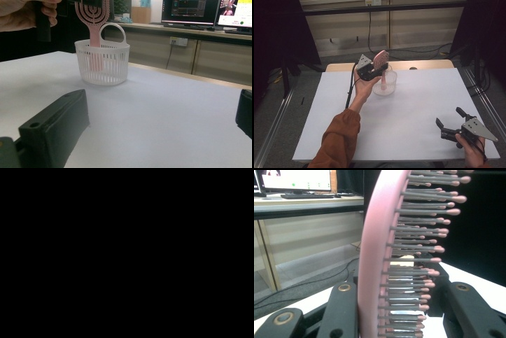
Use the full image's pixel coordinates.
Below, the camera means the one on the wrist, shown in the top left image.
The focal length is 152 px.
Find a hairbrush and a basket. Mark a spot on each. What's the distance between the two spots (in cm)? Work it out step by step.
Hairbrush: pixel (92, 21), depth ≈ 33.9 cm
Basket: pixel (103, 64), depth ≈ 34.3 cm
Difference across the image ≈ 10.0 cm
Depth difference = 34.3 - 33.9 = 0.4 cm
Total distance = √(difference across the image² + depth difference²) = √(10.0² + 0.4²) = 10.0 cm
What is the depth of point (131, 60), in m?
1.788
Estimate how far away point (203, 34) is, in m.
1.368
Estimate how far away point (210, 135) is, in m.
0.235
